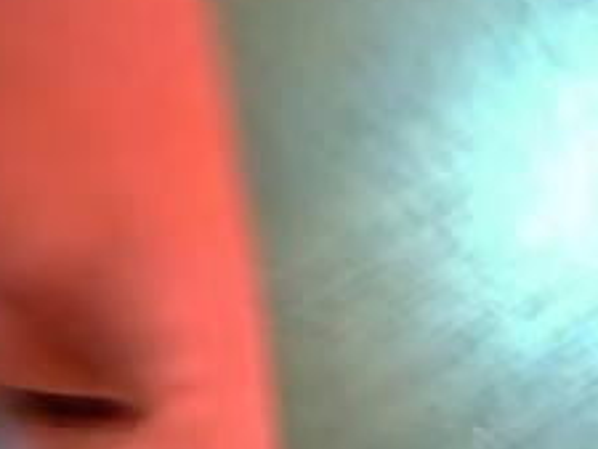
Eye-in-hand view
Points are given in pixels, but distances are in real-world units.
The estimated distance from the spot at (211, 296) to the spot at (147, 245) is 1.4 cm.
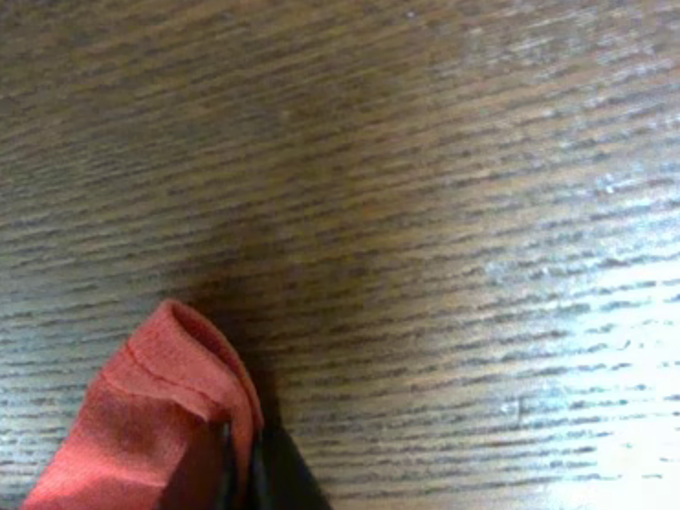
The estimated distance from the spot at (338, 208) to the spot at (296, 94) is 1.6 cm.
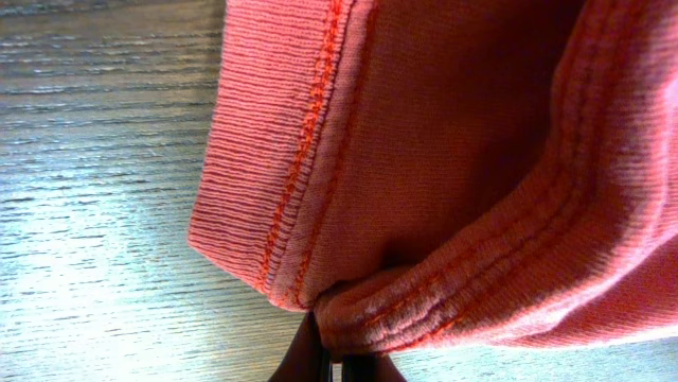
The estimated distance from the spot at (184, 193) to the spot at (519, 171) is 6.9 cm.
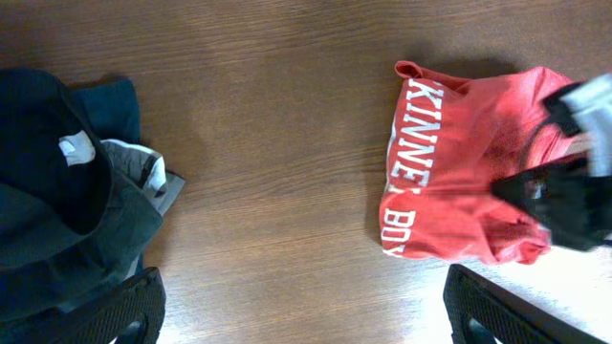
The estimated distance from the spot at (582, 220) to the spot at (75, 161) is 43.6 cm.
